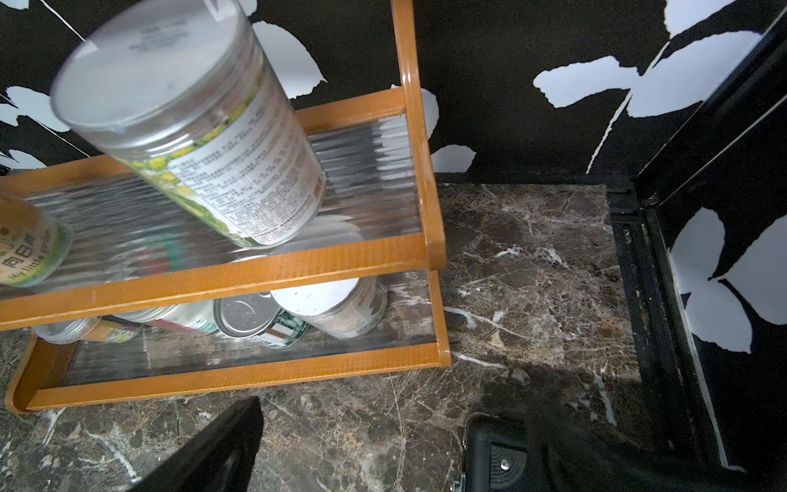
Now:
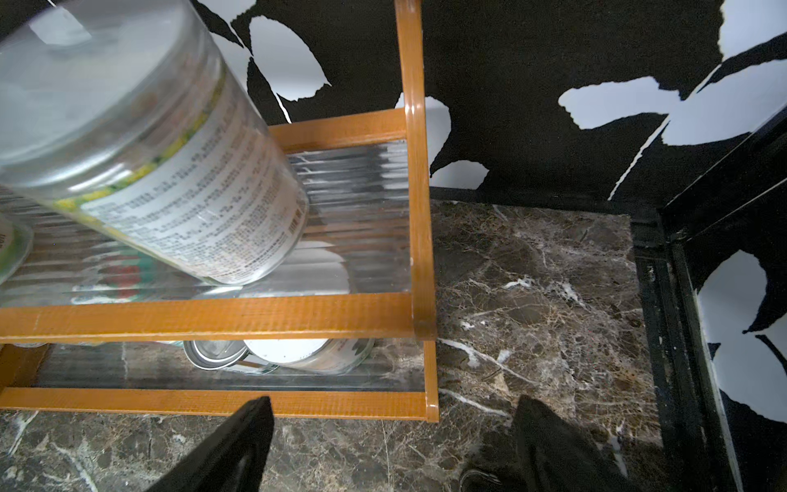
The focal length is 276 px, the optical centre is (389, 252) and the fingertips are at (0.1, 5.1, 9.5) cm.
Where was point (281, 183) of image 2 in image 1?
[306, 153]
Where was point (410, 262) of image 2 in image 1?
[419, 212]
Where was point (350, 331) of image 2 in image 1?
[375, 266]
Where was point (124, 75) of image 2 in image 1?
[201, 55]
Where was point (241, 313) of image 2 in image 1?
[279, 266]
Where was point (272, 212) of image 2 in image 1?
[302, 175]
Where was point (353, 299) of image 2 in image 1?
[373, 243]
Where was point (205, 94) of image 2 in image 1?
[256, 72]
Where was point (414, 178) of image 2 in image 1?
[416, 140]
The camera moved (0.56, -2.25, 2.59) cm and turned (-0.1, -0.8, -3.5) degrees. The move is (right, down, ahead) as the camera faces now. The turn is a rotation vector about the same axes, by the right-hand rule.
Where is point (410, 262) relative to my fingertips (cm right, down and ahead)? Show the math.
Same point in image 1: (419, 212)
Lens distortion: small, but non-square pixels can throw off triangulation
Estimated depth ≈ 12.7 cm
Right of the camera = (x - centre x) · depth / focal length = (410 - 389) · 12.7 / 276 = 1.0 cm
Down from the camera = (y - centre y) · depth / focal length = (262 - 252) · 12.7 / 276 = 0.5 cm
Offset = (right, down, depth) - fingertips = (1.0, 0.5, 12.7) - (0.1, 5.1, 9.5) = (0.9, -4.6, 3.2) cm
Is that point where the fingertips would close? no
